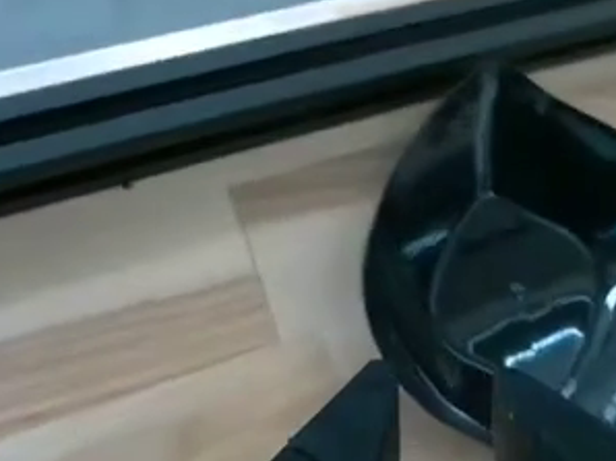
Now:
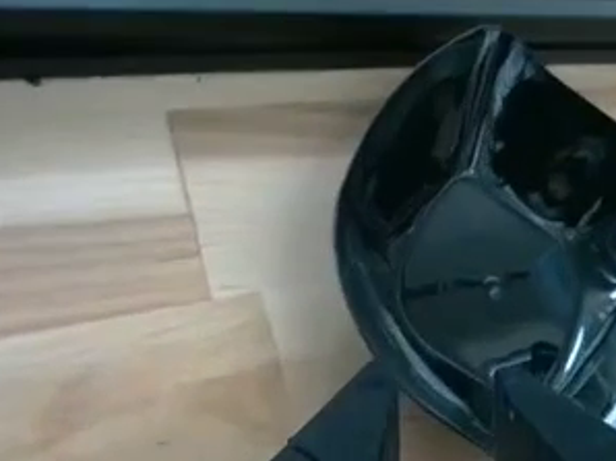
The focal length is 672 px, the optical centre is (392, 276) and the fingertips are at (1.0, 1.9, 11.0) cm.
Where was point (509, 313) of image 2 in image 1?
[535, 316]
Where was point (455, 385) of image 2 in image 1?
[475, 392]
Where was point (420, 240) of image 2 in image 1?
[450, 264]
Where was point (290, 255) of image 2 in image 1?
[340, 295]
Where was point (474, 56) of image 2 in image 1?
[476, 99]
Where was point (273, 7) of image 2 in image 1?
[302, 89]
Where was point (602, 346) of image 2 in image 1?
[609, 338]
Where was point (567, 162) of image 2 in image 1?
[572, 178]
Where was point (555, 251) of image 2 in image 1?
[573, 253]
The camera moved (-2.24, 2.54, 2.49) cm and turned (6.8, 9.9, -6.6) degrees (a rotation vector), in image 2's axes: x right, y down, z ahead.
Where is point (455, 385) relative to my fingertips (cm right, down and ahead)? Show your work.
In image 1: (475, 392)
Lens distortion: small
With the camera's turn undone = (475, 392) rotated by (-6.8, -9.9, 6.6) degrees = (340, 478)
Parallax in x = 340 - 455 = -115 px
Pixels from centre = 340 - 392 = -52 px
Depth = (focal length * move right - pixels from centre * move ahead) / parallax = (672 * (-2.24) - (-52) * 2.49) / (-115) = (-1505.28 - (-129.48)) / (-115) = -1375.8 / (-115) = 12.0 cm
Right of the camera = (x - centre x) * depth / focal length = (455 - 392) * 12.0 / 672 = 1.1 cm
Down from the camera = (y - centre y) * depth / focal length = (385 - 276) * 12.0 / 672 = 1.9 cm
Offset = (right, down, depth) - fingertips = (1.1, 1.9, 12.0) - (1.0, 1.9, 11.0) = (0.1, 0.0, 1.0) cm
Between the fingers? maybe
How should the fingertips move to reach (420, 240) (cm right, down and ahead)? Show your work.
In image 1: (450, 264)
Lens distortion: small
With the camera's turn undone = (450, 264) rotated by (-6.8, -9.9, 6.6) degrees = (330, 344)
Parallax in y = 344 - 240 = 104 px
Pixels from centre = 344 - 276 = 68 px
Depth = (focal length * move down - pixels from centre * move ahead) / parallax = (672 * 2.54 - 68 * 2.49) / 104 = (1706.88 - 169.32) / 104 = 1537.56 / 104 = 14.8 cm
Right of the camera = (x - centre x) * depth / focal length = (420 - 392) * 14.8 / 672 = 0.6 cm
Down from the camera = (y - centre y) * depth / focal length = (240 - 276) * 14.8 / 672 = -0.8 cm
Offset = (right, down, depth) - fingertips = (0.6, -0.8, 14.8) - (1.0, 1.9, 11.0) = (-0.4, -2.7, 3.8) cm
Between the fingers? no
